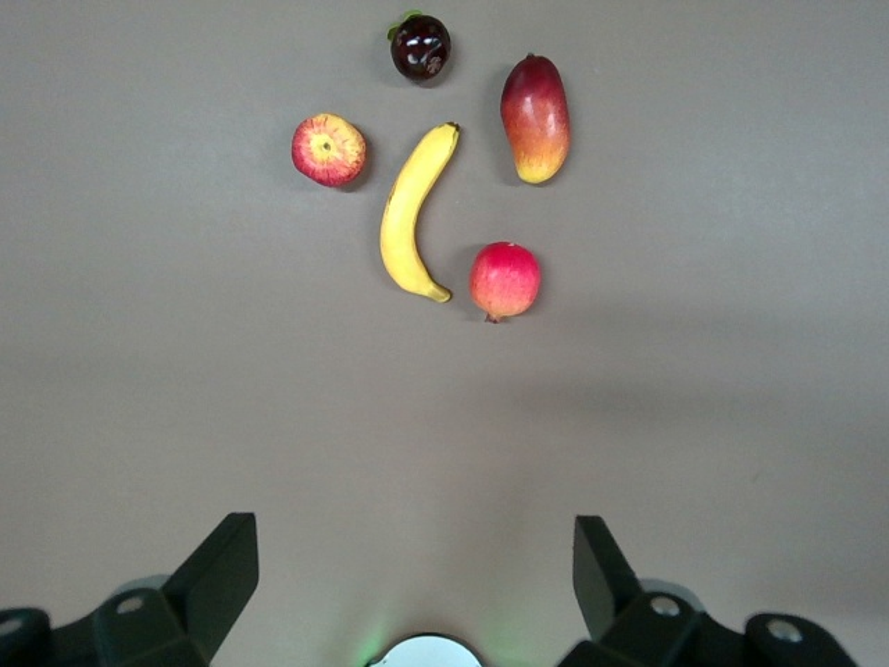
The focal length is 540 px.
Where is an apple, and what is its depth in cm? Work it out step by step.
Pixel: (328, 152)
Endpoints: (294, 132), (362, 166)
Size in the image = √((362 - 294)² + (166 - 132)²) = 76 px
Actual size ≈ 7.4 cm
Depth = focal length · actual size / size in the image = 540 · 7.4 / 76 = 52.6 cm
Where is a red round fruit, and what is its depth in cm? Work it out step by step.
Pixel: (504, 277)
Endpoints: (504, 242), (504, 316)
Size in the image = 316 - 242 = 74 px
Actual size ≈ 7.7 cm
Depth = focal length · actual size / size in the image = 540 · 7.7 / 74 = 56.2 cm
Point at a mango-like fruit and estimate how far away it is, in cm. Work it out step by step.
Pixel: (532, 100)
Endpoints: (524, 58), (547, 178)
Size in the image = √((547 - 524)² + (178 - 58)²) = 122 px
Actual size ≈ 11.9 cm
Depth = focal length · actual size / size in the image = 540 · 11.9 / 122 = 52.7 cm
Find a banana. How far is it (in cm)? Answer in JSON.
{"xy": [403, 260], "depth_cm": 58.7}
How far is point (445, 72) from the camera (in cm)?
57.8
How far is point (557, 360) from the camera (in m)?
0.64
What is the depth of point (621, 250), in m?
0.61
